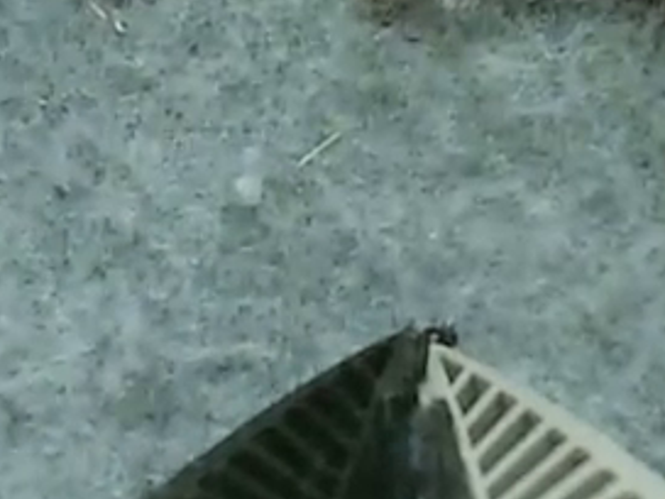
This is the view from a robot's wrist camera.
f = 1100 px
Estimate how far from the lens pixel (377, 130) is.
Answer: About 0.142 metres
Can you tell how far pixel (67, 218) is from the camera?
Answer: About 0.153 metres
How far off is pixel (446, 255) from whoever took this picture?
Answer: About 0.138 metres
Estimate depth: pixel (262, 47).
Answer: About 0.146 metres
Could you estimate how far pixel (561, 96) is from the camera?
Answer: About 0.135 metres
